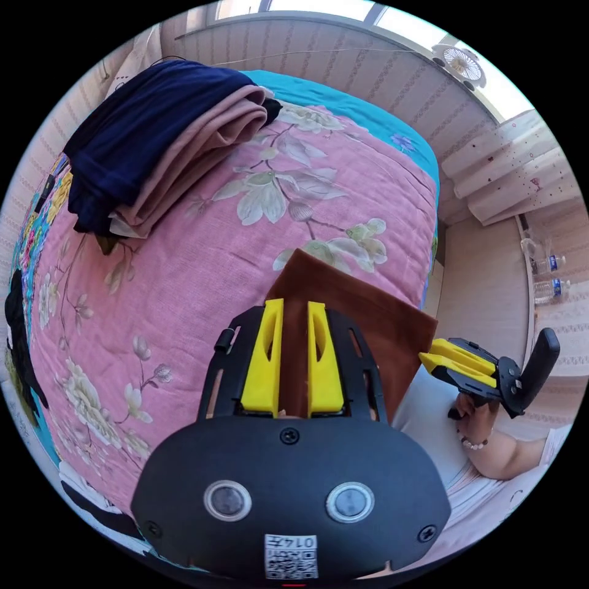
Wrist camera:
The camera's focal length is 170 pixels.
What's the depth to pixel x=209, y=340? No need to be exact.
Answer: approx. 18 cm
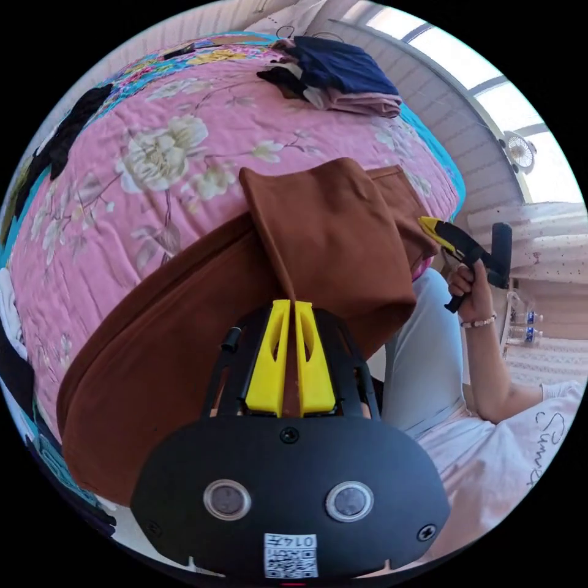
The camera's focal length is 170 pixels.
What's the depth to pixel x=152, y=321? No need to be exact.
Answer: approx. 15 cm
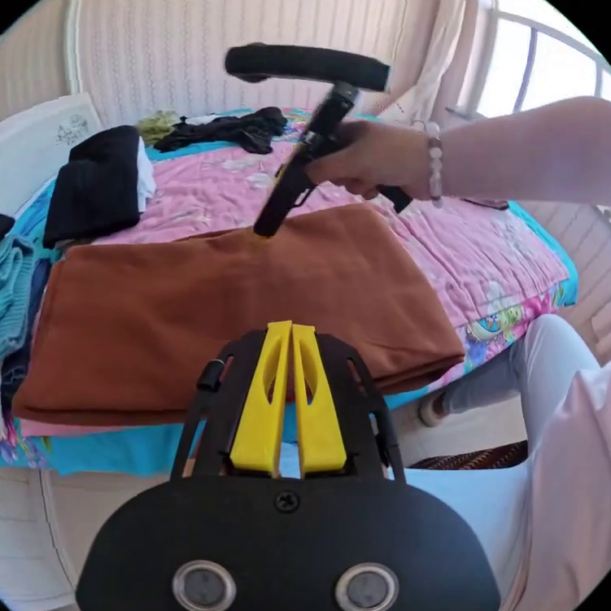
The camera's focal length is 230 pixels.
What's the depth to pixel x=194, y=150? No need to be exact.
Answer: approx. 68 cm
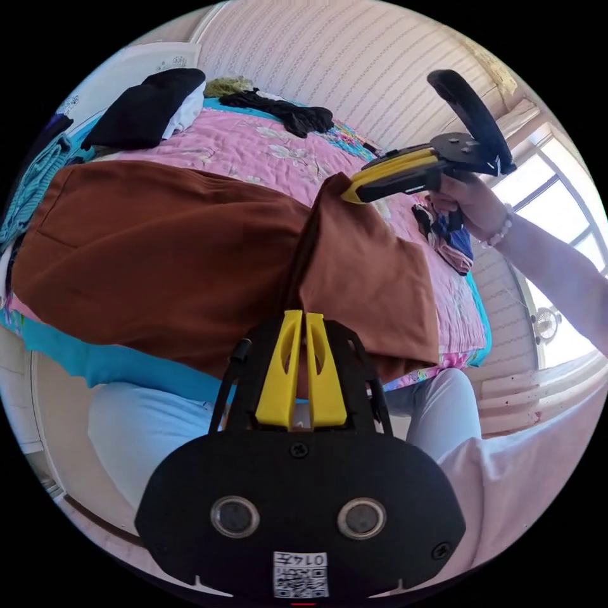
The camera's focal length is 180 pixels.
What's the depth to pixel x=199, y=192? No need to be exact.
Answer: approx. 18 cm
